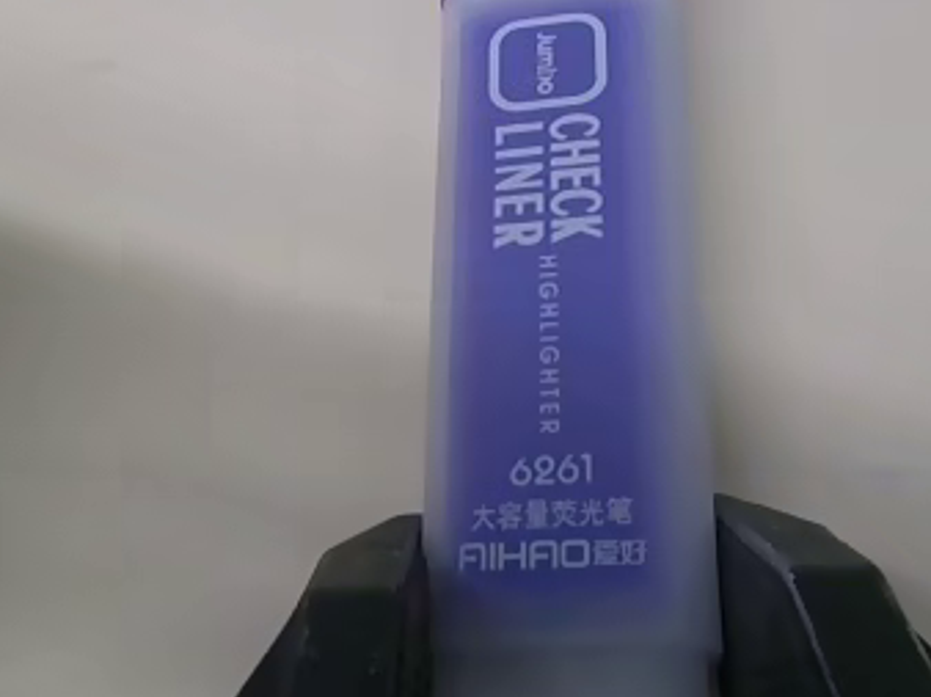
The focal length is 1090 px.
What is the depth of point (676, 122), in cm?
10.4
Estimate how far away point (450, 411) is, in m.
0.095
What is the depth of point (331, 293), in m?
0.125
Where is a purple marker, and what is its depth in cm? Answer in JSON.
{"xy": [568, 502], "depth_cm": 8.9}
